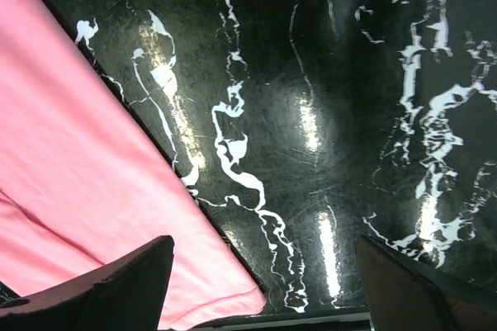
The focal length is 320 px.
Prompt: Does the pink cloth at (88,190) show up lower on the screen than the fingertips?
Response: No

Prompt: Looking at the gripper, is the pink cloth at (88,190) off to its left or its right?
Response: Left

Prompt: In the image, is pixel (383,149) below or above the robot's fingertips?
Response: Above

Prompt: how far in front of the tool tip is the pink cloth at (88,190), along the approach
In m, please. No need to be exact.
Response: 0.09 meters

